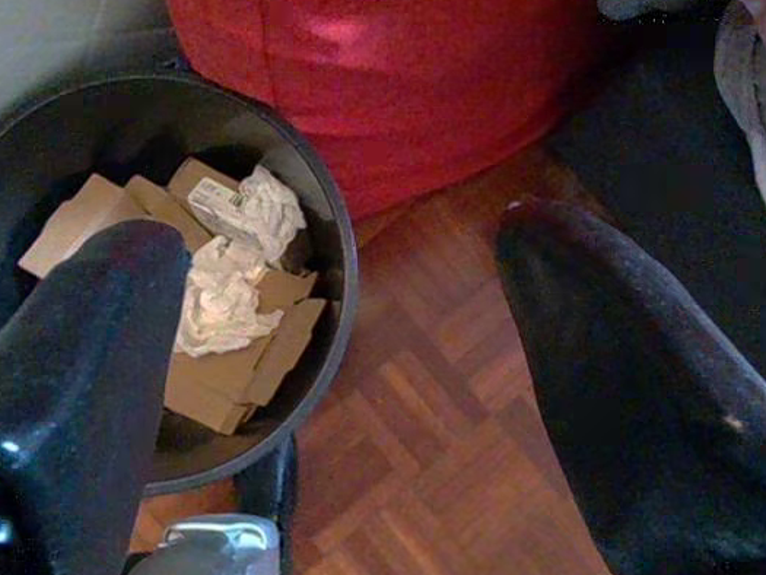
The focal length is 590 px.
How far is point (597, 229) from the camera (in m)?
0.078
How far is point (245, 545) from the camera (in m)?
0.386
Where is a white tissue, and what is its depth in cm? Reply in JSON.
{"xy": [221, 321], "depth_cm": 50.2}
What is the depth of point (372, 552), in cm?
60.8
